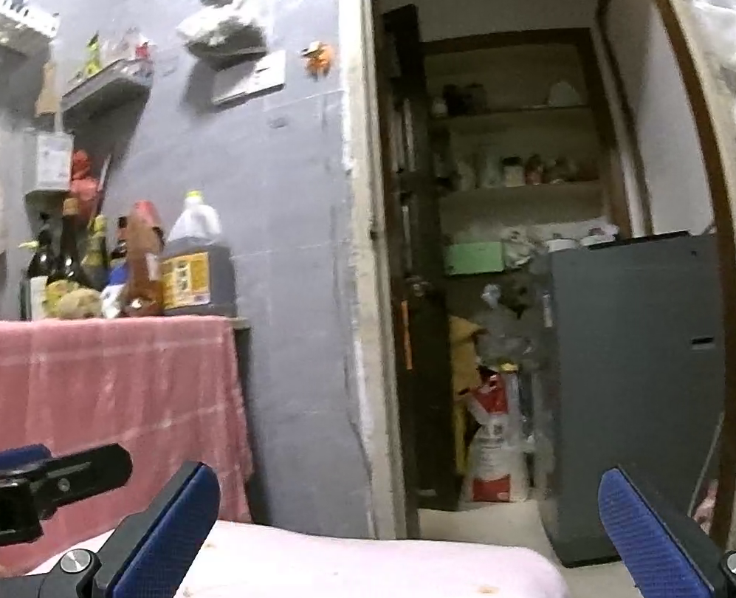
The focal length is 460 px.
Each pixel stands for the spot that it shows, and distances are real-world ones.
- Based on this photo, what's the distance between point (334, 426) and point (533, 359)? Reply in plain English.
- Roughly 881 millimeters.
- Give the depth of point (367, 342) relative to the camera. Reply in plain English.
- That's 785 millimeters.
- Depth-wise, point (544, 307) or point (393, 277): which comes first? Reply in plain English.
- Point (393, 277) sits closer.
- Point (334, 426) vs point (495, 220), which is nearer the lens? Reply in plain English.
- It looks like point (334, 426) is nearer.
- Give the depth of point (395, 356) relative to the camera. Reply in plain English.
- It's 811 millimeters away.
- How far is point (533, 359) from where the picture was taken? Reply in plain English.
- Roughly 1425 millimeters.
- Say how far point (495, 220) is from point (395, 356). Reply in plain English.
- It's about 1349 millimeters.
